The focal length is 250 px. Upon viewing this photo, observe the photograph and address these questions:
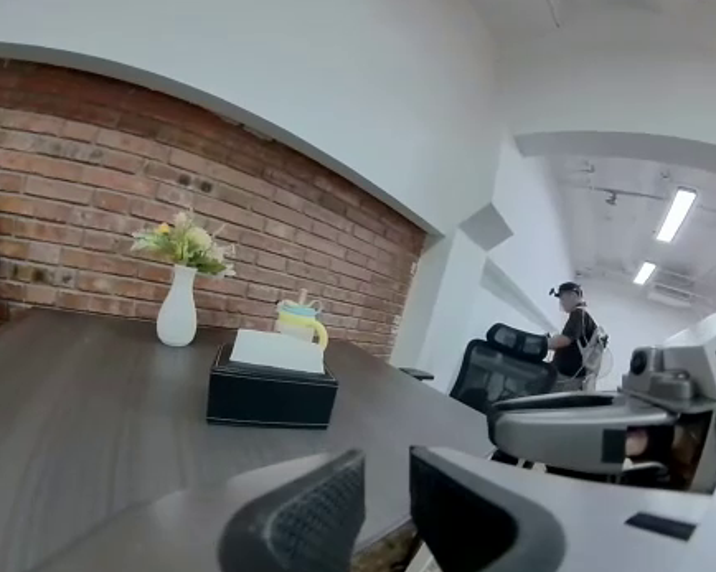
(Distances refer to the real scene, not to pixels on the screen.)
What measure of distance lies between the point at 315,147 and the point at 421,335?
99.6 centimetres

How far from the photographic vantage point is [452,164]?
1.257 meters

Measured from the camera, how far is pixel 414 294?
1.380 meters

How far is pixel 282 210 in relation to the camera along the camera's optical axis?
36.14 inches

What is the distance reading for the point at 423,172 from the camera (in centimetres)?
113.3

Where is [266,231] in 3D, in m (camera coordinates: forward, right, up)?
(0.893, -0.329, 0.200)

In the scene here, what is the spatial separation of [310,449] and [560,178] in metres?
3.740

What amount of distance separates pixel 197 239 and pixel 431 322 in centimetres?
108.9

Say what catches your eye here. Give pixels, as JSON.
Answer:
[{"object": "person", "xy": [578, 335]}]

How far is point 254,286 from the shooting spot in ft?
2.935

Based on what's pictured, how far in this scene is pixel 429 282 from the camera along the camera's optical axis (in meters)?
1.328

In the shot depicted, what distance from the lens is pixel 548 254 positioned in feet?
8.863

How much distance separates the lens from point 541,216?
7.662 ft

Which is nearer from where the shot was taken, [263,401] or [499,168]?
[263,401]

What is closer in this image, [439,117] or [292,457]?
[292,457]

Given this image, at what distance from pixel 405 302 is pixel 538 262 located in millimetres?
2131

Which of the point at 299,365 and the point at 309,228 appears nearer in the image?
the point at 299,365

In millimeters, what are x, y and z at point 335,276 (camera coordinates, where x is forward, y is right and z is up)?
(1103, -98, 44)
